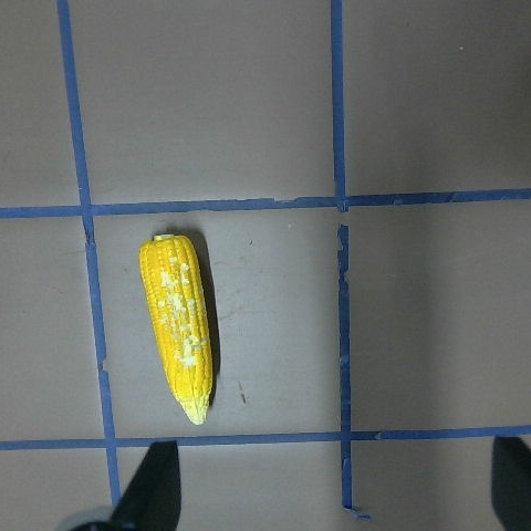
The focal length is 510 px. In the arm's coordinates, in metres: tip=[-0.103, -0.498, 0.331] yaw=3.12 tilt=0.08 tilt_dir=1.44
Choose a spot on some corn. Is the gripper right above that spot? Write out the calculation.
Corn: pixel (167, 259)
Spot straight below the gripper: (307, 264)
Gap right in the image ≈ -0.125 m
Gap up in the image ≈ 0.011 m
Image right, in the arm's axes = (cos(yaw), sin(yaw)) = (cos(3.12), sin(3.12)) = (-1.000, 0.022)
Image up, in the arm's axes = (-sin(yaw), cos(yaw)) = (-0.022, -1.000)
Move = gap right * image right + gap up * image up = -0.125 * (-1.000, 0.022) + 0.011 * (-0.022, -1.000) = (0.125, -0.014) m
Target = tip + move = (-0.103, -0.498) + (0.125, -0.014) = (0.022, -0.512) m
Length of the move = sqrt(0.125^2 + (-0.014)^2) = 0.126 m
Lined up (within 0.02 m)? 0.126 >= 0.02, so no
